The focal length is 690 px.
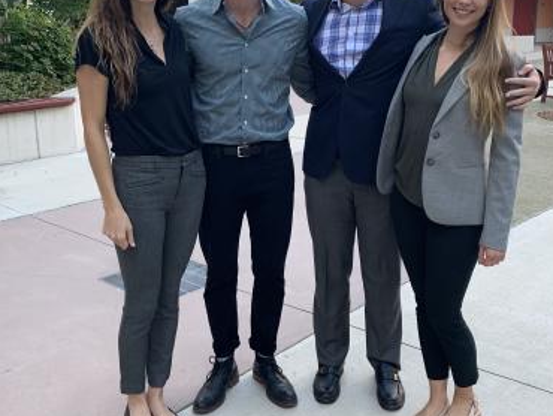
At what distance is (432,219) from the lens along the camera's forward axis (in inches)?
97.4

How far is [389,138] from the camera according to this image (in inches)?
102

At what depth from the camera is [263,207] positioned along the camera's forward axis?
2806 mm

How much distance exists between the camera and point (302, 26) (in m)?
2.75

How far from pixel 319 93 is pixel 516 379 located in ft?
5.12

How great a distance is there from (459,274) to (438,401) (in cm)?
60

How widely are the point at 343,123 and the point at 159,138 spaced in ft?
2.40

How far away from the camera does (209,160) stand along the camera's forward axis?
8.81 feet

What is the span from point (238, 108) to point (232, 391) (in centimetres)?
126

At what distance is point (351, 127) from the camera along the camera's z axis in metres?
2.68

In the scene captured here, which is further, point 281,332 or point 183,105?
point 281,332

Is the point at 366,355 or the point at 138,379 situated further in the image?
the point at 366,355

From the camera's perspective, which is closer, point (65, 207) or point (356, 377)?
point (356, 377)

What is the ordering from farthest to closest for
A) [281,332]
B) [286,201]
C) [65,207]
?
[65,207] > [281,332] > [286,201]

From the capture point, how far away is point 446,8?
2.43 meters

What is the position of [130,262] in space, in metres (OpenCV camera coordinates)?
(-0.54, 0.20, 2.55)

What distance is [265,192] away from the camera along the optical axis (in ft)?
9.09

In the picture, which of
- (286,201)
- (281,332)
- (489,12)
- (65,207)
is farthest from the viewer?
(65,207)

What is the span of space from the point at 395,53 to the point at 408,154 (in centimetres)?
42

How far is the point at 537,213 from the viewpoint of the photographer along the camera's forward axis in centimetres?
552

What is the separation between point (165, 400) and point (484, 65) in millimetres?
1872

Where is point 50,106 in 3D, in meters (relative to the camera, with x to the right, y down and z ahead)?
(-2.50, -1.11, 7.43)

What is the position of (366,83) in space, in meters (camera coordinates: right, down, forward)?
(0.35, -0.49, 2.66)
